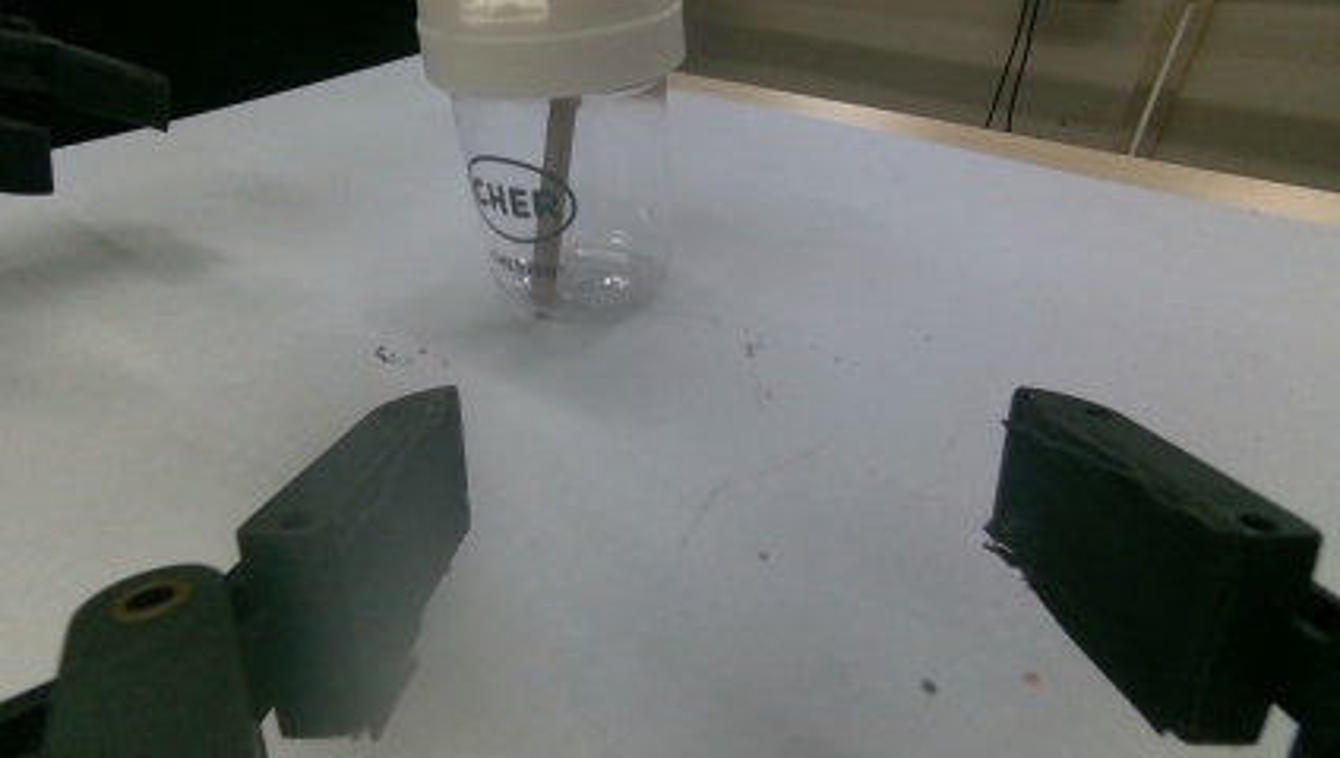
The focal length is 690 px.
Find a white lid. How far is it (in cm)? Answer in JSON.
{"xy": [510, 48], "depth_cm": 18.8}
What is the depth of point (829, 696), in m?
0.145
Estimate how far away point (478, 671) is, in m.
0.152
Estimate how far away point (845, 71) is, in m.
1.457
